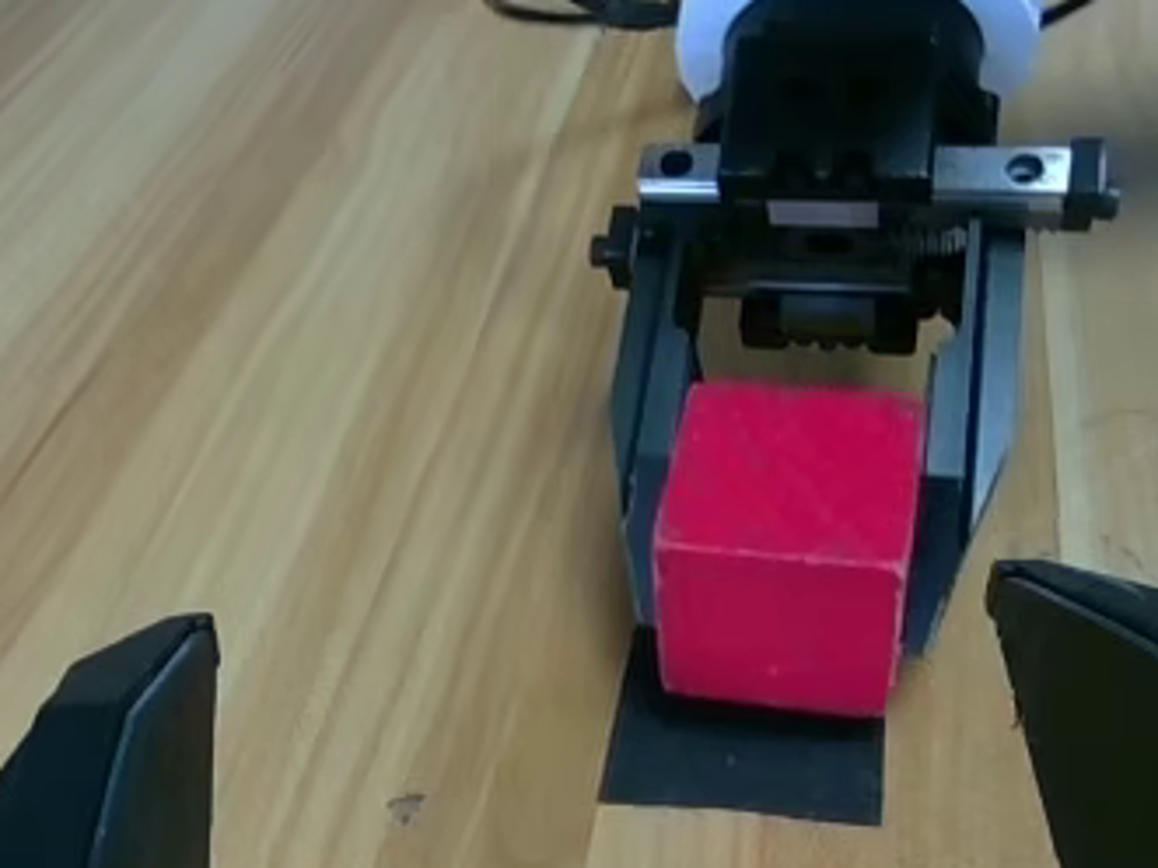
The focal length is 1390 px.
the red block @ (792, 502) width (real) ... 4.0 centimeters.
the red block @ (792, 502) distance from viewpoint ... 22.8 centimeters.
